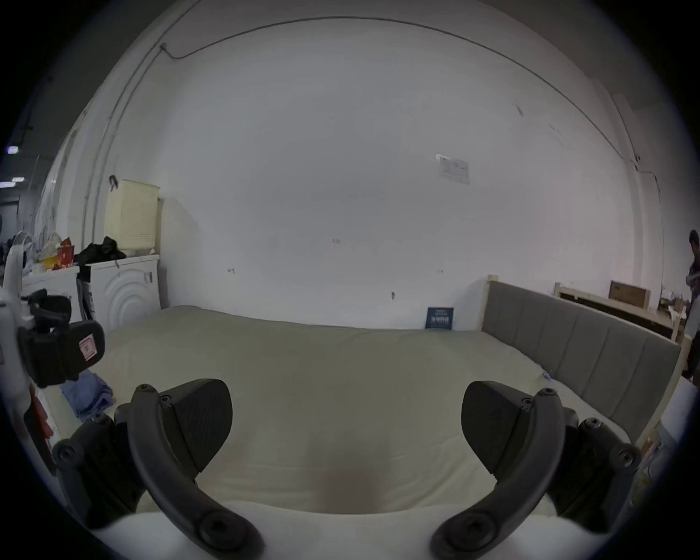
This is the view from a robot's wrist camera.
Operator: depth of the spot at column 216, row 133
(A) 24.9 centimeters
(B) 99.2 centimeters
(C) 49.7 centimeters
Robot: B
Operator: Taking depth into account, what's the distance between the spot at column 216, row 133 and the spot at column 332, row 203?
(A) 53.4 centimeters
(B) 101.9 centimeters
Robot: B
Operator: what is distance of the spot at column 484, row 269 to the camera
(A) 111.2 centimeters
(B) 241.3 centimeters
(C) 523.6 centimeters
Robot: A
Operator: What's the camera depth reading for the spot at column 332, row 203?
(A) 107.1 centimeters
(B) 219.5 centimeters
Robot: A
